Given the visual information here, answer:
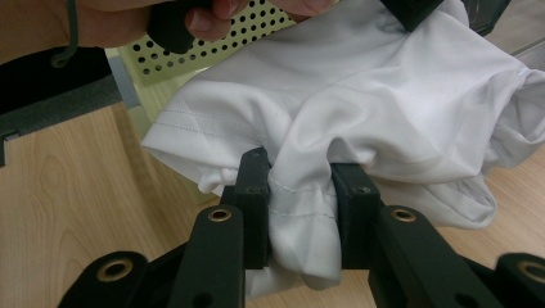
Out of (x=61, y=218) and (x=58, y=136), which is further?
(x=58, y=136)

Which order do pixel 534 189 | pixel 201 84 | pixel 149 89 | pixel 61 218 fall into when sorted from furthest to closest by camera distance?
pixel 149 89
pixel 534 189
pixel 61 218
pixel 201 84

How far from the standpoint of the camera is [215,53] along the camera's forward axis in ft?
1.214

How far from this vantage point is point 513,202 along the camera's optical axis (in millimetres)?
254

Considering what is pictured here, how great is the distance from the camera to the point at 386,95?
0.104 meters

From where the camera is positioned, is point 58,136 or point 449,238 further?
point 58,136

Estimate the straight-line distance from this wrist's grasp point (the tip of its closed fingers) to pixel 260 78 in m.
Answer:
0.044

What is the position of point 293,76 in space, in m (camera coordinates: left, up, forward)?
(-0.010, 0.035, 0.126)

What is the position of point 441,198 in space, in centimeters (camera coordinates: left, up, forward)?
(-7.1, -1.9, 11.7)

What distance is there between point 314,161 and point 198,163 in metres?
0.050

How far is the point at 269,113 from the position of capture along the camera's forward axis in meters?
0.099

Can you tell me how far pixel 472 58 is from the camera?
0.135m

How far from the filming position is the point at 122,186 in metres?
0.262

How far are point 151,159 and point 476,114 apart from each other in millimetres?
267

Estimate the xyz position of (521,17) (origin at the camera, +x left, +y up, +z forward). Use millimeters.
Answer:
(-1610, 883, 1799)

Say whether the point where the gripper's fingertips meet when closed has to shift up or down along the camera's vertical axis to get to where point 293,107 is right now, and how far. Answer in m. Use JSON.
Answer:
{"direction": "up", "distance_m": 0.024}

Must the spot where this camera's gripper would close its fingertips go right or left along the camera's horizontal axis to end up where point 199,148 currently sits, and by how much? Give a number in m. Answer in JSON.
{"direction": "left", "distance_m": 0.037}

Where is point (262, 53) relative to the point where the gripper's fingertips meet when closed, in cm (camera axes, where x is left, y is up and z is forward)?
(1.3, 5.5, 2.3)

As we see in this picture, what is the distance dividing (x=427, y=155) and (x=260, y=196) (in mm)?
59

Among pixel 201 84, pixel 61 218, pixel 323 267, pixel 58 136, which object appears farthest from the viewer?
pixel 58 136

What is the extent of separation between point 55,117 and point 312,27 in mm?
1416

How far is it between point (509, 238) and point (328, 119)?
0.242m

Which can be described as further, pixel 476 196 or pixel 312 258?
pixel 476 196

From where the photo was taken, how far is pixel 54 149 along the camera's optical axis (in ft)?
0.957

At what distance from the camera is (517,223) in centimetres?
24.1

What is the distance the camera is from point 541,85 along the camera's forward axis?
0.120m

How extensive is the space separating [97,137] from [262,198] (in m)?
0.296
